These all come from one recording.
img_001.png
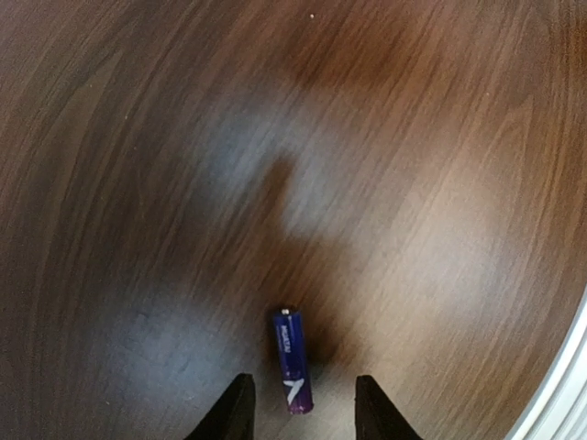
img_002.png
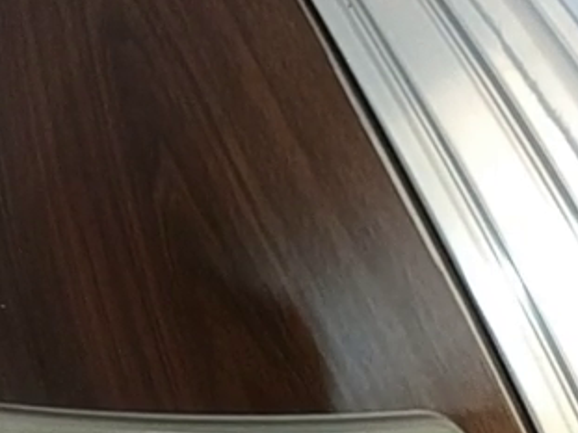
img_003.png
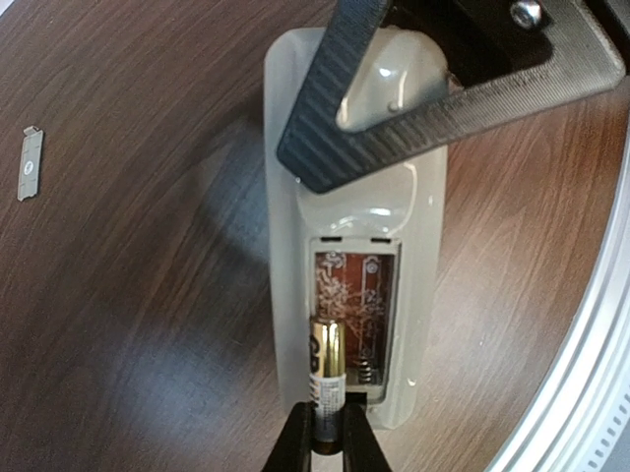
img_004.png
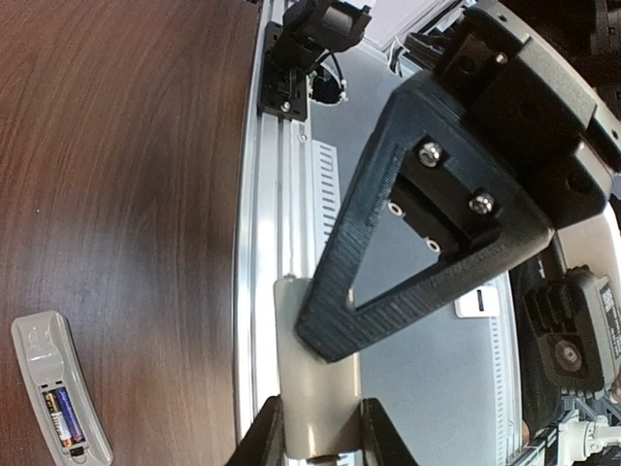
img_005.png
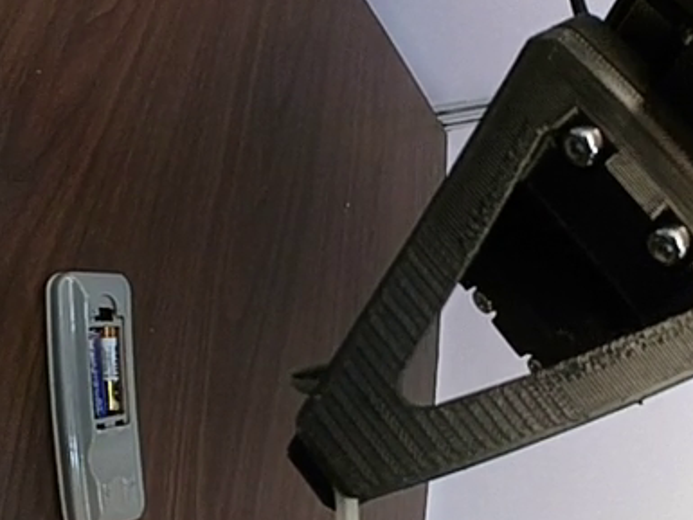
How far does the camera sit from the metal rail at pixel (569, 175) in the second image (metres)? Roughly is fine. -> about 0.21 m
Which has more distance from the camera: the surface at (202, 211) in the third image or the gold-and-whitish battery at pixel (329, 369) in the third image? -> the surface at (202, 211) in the third image
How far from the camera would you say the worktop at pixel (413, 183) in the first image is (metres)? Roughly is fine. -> about 0.12 m
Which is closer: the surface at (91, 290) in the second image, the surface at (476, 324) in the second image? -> the surface at (476, 324) in the second image
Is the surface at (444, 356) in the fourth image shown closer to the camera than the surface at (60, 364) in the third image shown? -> no
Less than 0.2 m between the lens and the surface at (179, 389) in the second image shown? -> no
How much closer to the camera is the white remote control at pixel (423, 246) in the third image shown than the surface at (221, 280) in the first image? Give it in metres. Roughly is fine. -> 0.03 m
